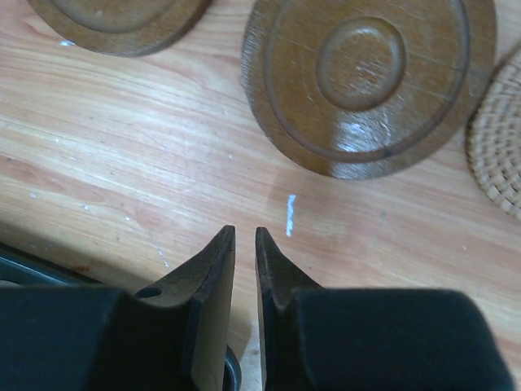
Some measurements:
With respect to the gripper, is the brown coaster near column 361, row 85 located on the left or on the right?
To center on the brown coaster near column 361, row 85, the arm must translate right.
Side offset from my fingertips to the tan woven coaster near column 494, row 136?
Taken left-right from the claw, the tan woven coaster near column 494, row 136 is located 11.7 cm right.
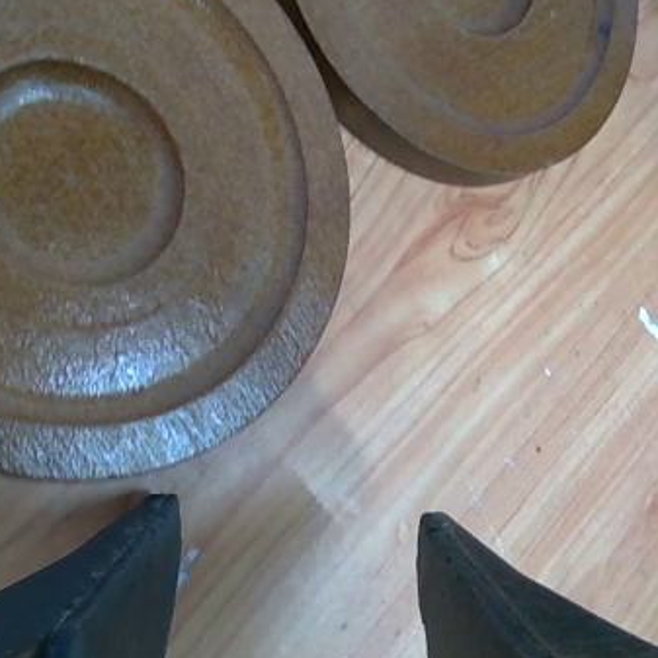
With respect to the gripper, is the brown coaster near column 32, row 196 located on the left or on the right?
To center on the brown coaster near column 32, row 196, the arm must translate left.
